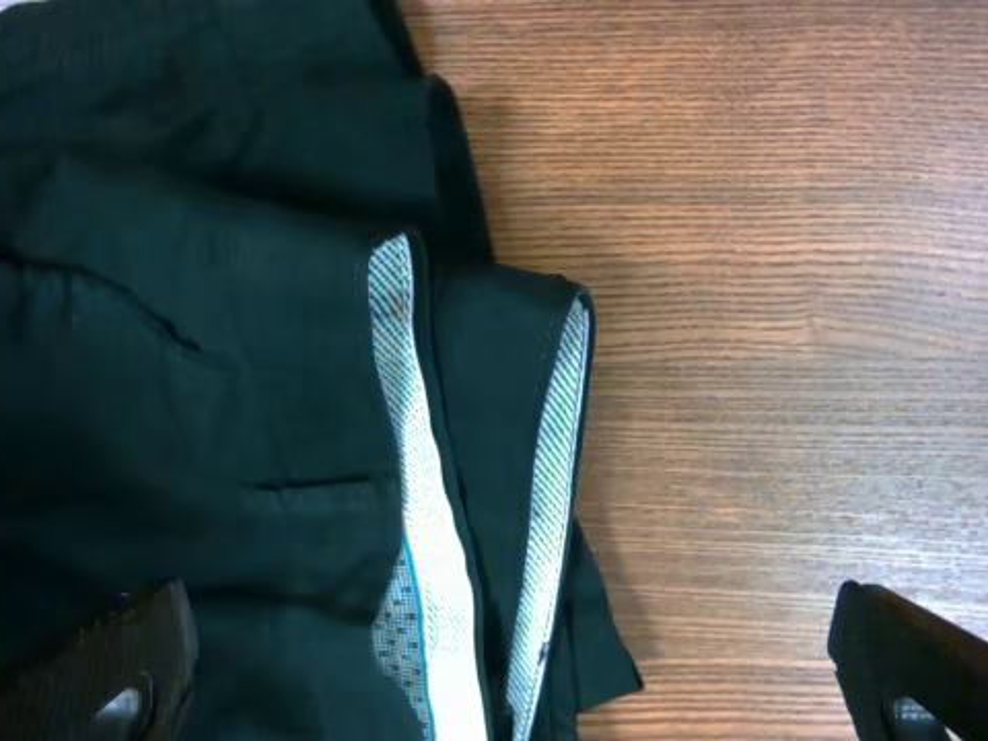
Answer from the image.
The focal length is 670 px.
Input: What distance lies between the black garment at x=165, y=161 and the tips of the gripper? [cm]
Output: Roughly 19.2cm.
